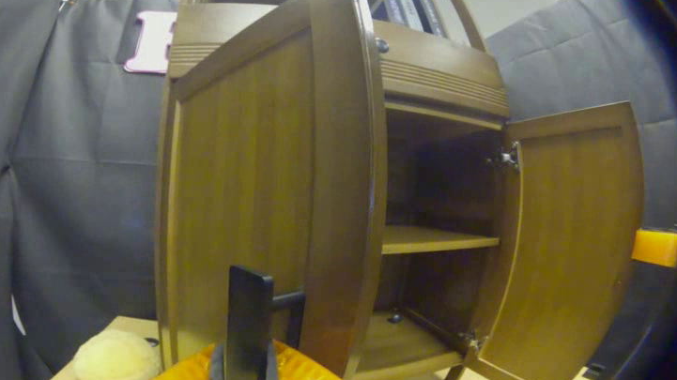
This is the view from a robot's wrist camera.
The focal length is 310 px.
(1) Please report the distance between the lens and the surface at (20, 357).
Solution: It's about 39.8 centimetres away.
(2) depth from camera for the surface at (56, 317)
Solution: It's about 58.3 centimetres away.
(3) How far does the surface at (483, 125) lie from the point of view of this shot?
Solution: I'd say 52.5 centimetres.
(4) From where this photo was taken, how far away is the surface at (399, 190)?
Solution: Somewhere near 84.5 centimetres.
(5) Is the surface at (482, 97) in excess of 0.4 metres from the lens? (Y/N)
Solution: Y
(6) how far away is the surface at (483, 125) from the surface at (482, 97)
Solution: Around 6.0 centimetres, point to point.
